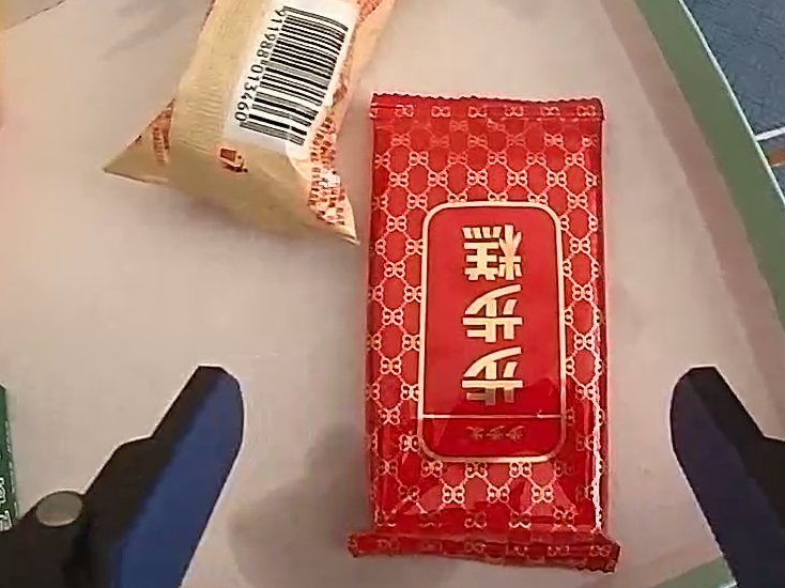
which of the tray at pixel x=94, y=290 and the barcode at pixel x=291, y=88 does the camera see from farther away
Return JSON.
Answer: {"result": "tray"}
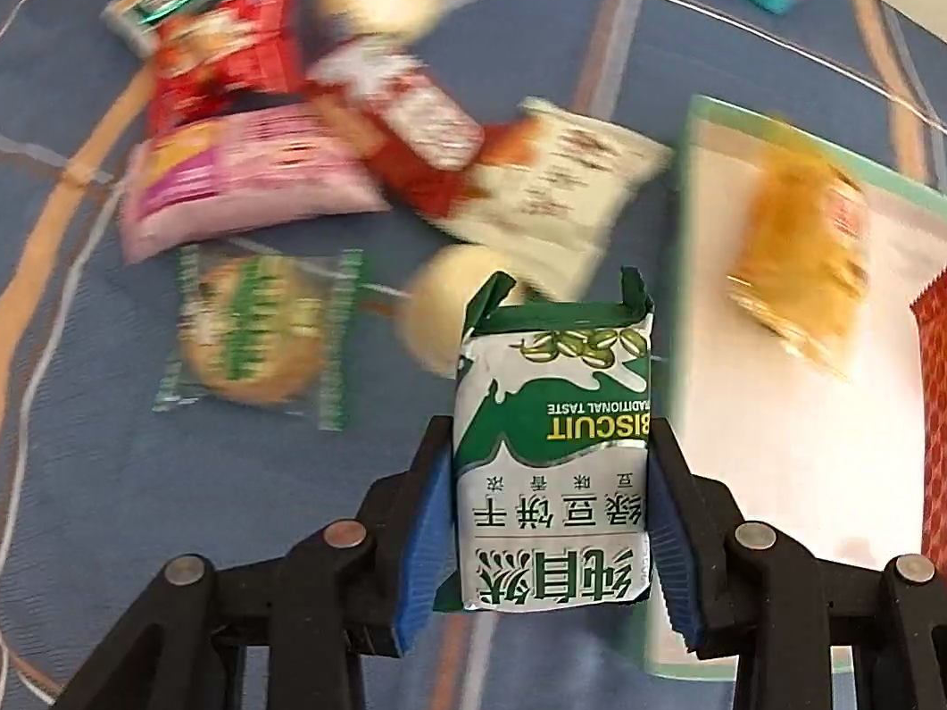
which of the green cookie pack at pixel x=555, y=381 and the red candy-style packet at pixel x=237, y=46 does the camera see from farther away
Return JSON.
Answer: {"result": "red candy-style packet"}
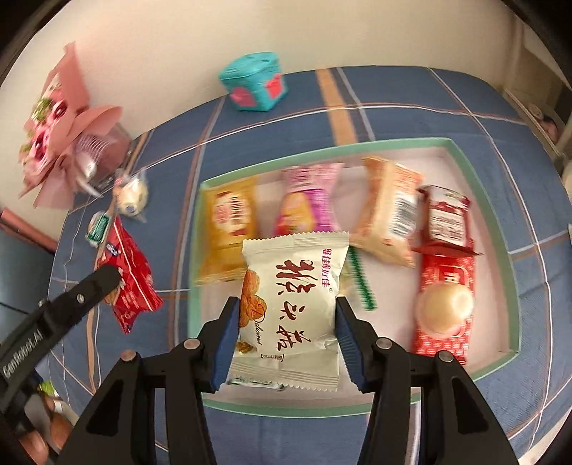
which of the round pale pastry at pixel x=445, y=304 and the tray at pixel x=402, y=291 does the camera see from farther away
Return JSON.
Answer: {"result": "tray"}
